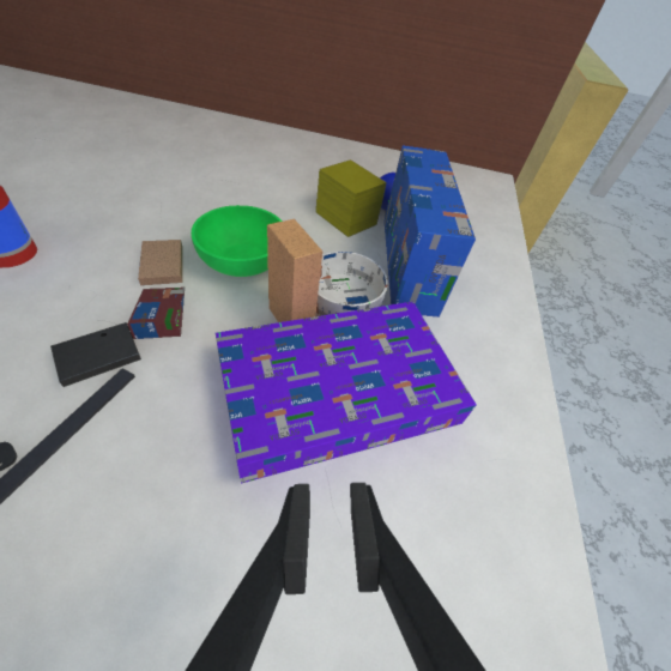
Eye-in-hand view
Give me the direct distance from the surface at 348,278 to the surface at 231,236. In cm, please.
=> approximately 16.3 cm
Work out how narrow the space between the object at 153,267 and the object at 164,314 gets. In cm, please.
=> approximately 0.5 cm
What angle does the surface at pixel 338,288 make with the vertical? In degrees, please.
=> approximately 90 degrees
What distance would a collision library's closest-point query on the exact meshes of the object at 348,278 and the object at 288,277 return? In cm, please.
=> approximately 1.2 cm
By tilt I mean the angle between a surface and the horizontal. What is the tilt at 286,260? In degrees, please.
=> approximately 89 degrees
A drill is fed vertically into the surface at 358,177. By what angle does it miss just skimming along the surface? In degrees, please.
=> approximately 90 degrees
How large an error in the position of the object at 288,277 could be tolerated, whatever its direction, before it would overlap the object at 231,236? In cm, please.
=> approximately 3.5 cm
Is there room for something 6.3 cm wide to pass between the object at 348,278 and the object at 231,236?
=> no
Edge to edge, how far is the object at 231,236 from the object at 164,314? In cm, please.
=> approximately 3.6 cm
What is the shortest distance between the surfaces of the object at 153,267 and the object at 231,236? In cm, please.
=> approximately 2.4 cm
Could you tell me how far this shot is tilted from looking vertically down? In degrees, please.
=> approximately 41 degrees
